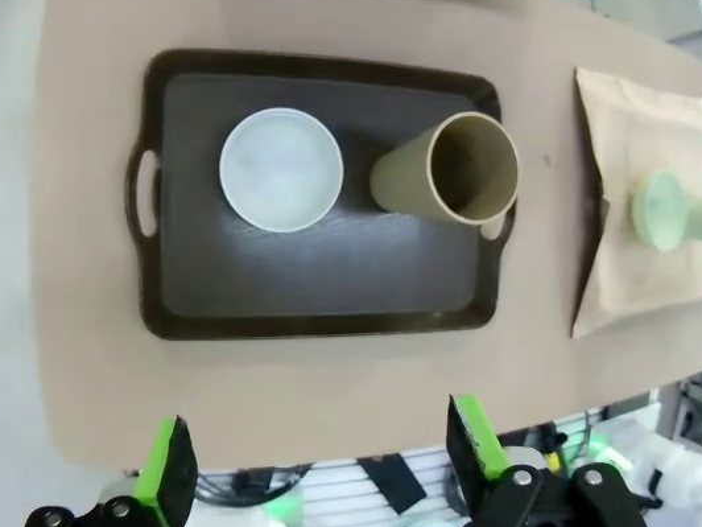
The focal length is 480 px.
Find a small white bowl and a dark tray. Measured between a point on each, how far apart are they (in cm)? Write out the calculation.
Small white bowl: pixel (283, 159), depth: about 48.4 cm
Dark tray: pixel (370, 271), depth: about 54.0 cm
Difference in the image plane: about 15.4 cm
Depth difference = 54.0 - 48.4 = 5.6 cm
Distance = sqrt(difference in the image plane^2 + depth difference^2) = sqrt(15.4^2 + 5.6^2) = 16.4 cm
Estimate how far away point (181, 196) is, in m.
0.473
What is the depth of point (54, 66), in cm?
42.3
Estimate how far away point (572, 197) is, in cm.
62.8
